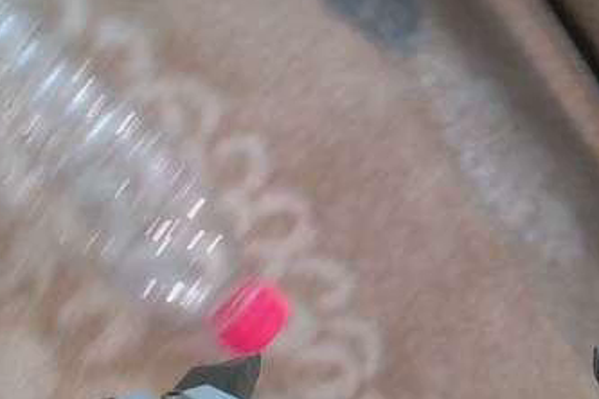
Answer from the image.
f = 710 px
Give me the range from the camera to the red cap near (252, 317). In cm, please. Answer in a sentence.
Measured from the camera, the red cap near (252, 317) is 29.0 cm away.
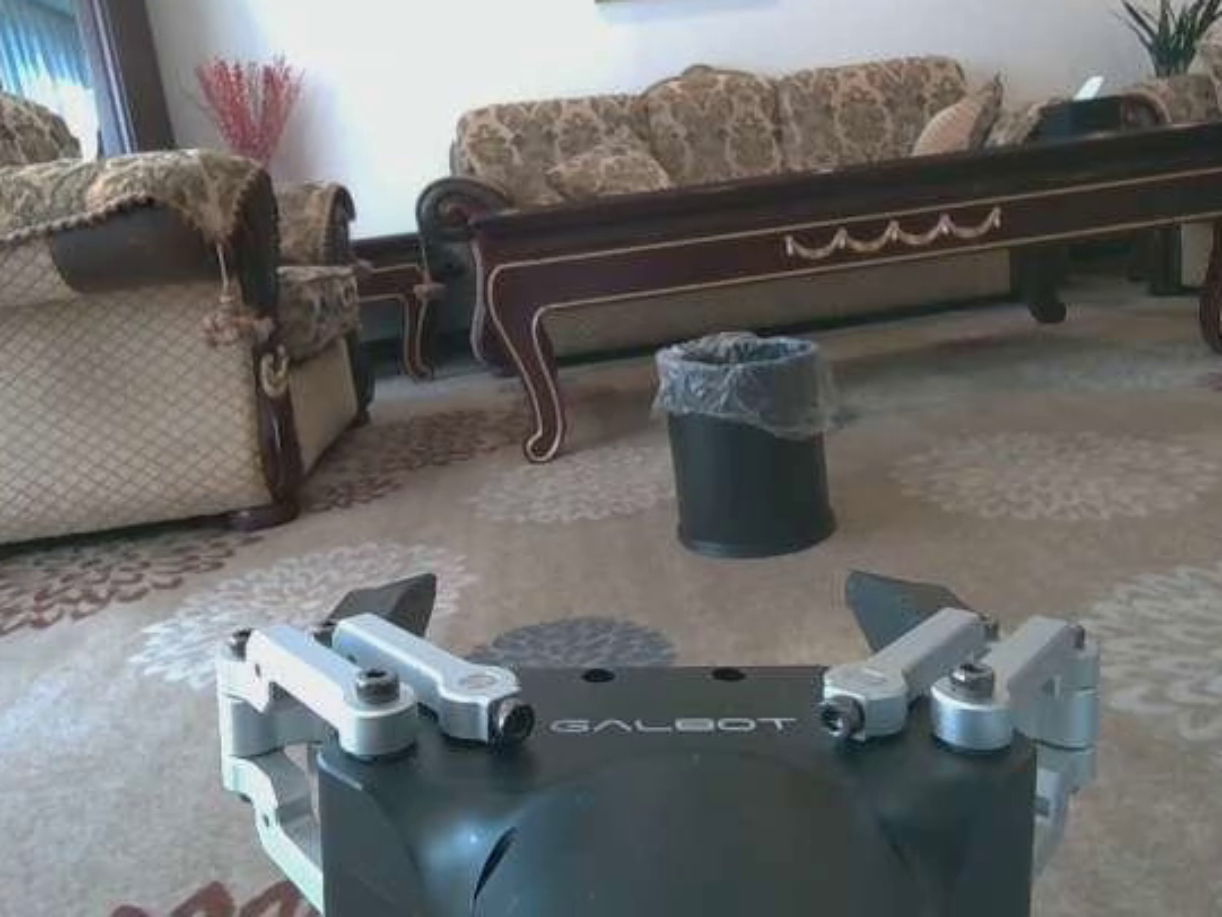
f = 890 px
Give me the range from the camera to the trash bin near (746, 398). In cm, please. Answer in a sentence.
Measured from the camera, the trash bin near (746, 398) is 114.0 cm away.
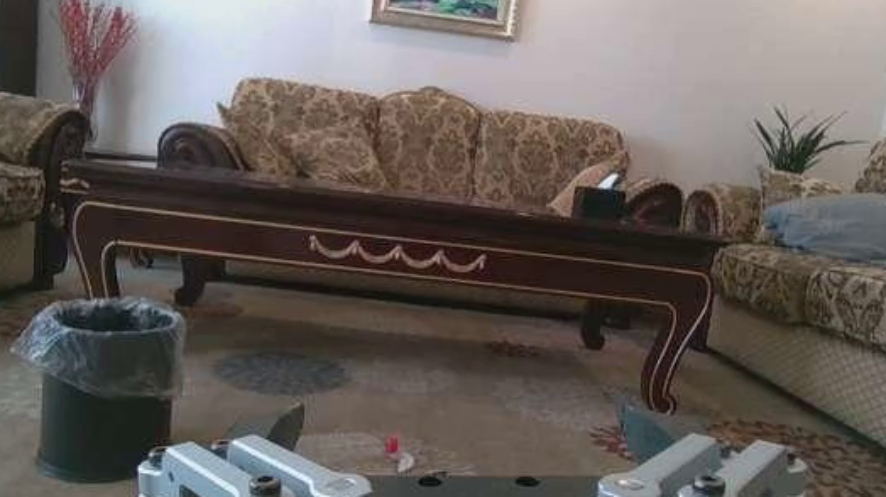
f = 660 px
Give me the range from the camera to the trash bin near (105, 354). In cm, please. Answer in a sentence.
Measured from the camera, the trash bin near (105, 354) is 105.5 cm away.
